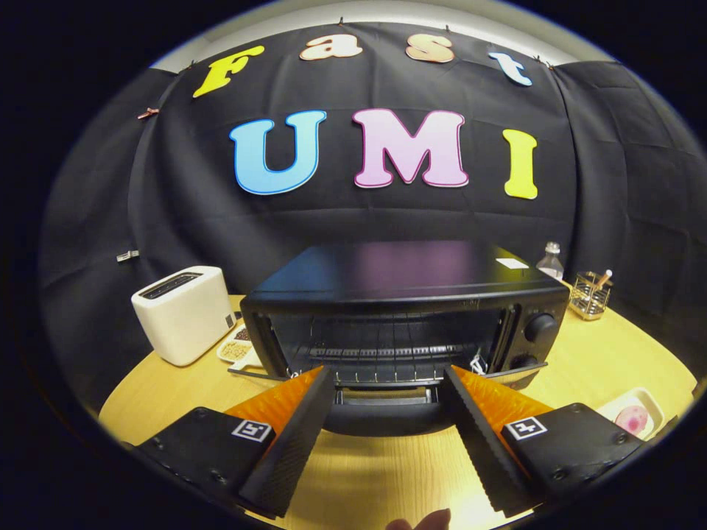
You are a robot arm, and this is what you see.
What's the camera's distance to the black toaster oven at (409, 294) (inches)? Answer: 8.1 inches.
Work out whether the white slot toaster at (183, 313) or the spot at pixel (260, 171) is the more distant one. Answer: The spot at pixel (260, 171).
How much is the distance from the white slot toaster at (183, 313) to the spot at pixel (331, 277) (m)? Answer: 0.328 metres.
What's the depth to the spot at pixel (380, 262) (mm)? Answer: 308 millimetres.
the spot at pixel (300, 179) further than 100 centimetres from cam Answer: No.
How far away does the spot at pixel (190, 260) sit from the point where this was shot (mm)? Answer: 749 millimetres.
